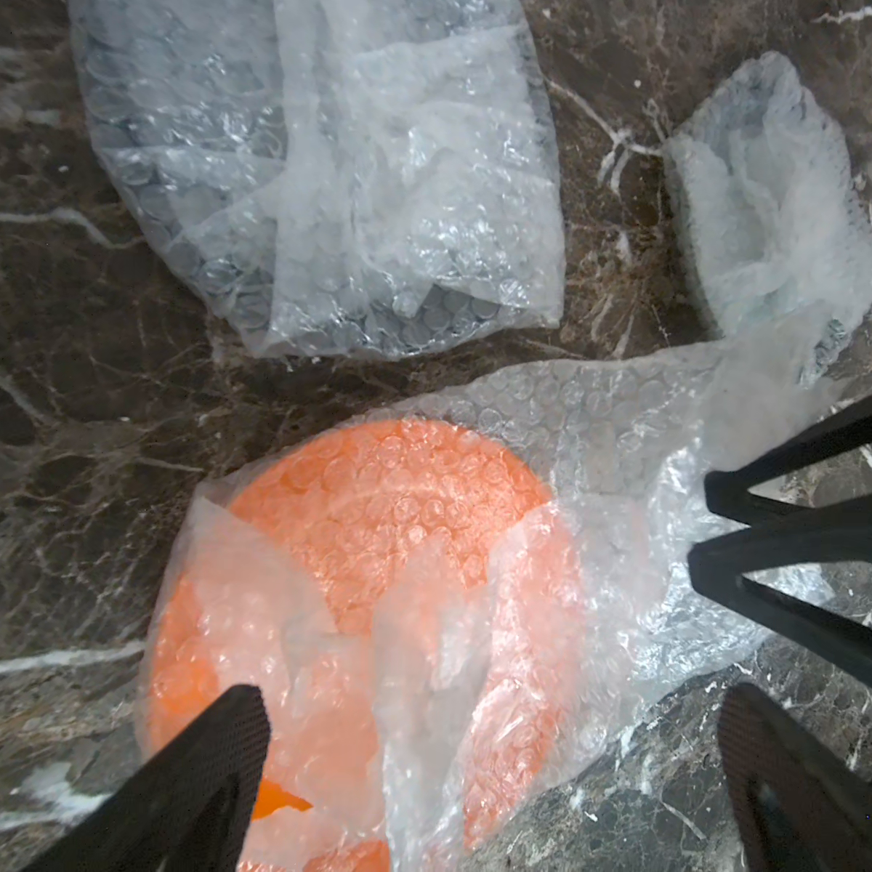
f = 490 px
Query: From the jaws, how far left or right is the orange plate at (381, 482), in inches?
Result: Left by 1.3 in
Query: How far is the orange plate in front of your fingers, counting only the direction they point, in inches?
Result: 2.7 in
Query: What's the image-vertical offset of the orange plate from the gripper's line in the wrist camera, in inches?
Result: Up by 0.2 in
